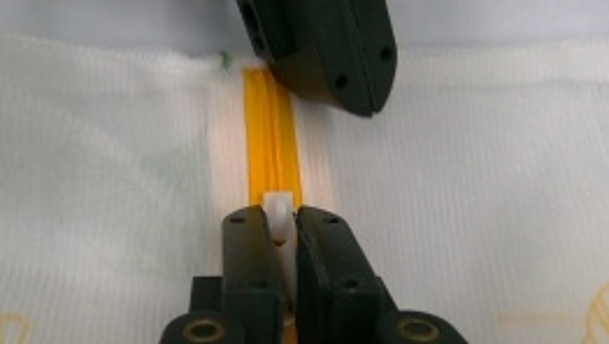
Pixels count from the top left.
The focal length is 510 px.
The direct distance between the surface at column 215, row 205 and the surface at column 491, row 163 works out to 2.7 inches.
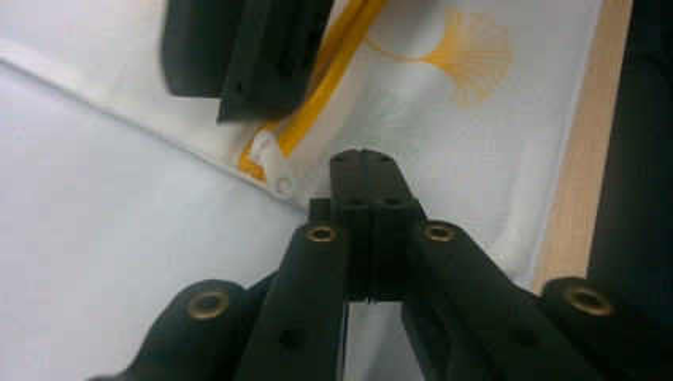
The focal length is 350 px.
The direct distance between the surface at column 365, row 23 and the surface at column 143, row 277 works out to 5.2 inches.
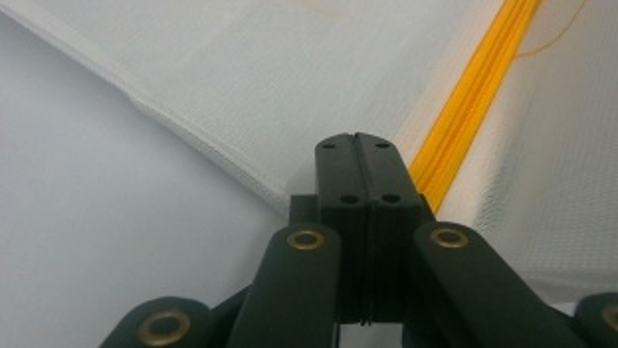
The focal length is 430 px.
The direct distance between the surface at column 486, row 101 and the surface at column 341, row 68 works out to 1.8 inches.
